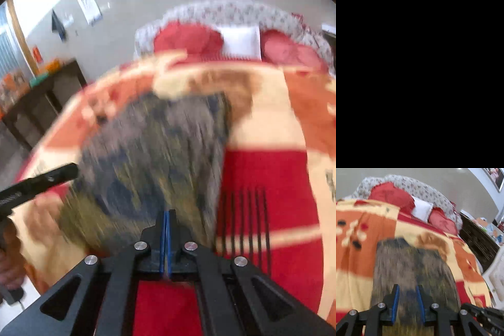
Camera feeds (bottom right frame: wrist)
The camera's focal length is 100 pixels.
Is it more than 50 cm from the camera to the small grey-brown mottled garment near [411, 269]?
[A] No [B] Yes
[A] No
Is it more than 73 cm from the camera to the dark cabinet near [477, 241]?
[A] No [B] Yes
[B] Yes
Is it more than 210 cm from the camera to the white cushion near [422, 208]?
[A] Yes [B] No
[B] No
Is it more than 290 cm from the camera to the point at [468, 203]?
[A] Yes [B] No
[B] No
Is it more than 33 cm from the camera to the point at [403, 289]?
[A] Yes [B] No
[B] No
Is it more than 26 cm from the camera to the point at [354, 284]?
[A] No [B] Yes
[A] No
